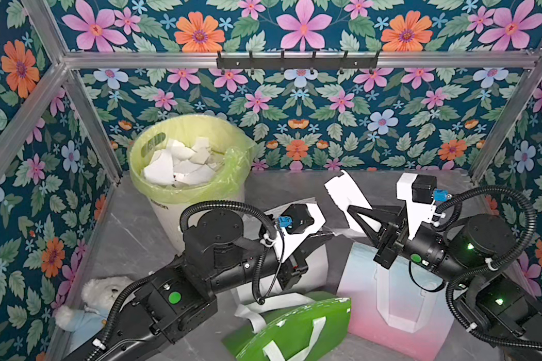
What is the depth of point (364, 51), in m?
0.96
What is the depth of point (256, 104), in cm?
107.7
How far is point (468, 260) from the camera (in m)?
0.49
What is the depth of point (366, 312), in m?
0.80
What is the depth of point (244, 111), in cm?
109.3
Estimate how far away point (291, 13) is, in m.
0.88
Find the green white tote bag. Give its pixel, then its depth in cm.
(283, 336), 68.7 cm
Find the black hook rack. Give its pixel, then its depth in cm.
(250, 63), 92.8 cm
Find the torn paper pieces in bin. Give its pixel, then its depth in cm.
(196, 164), 90.7 cm
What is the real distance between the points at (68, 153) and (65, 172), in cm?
5.3
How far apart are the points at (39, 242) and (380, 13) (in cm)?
96.9
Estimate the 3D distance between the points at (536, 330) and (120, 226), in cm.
100.4
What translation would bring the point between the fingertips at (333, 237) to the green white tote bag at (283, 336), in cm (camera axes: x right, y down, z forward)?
-7.6, 18.9, 10.2
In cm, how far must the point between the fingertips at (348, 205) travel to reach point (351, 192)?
2.7
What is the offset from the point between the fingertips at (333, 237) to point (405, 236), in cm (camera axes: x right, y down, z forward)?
9.5, -0.4, -4.5
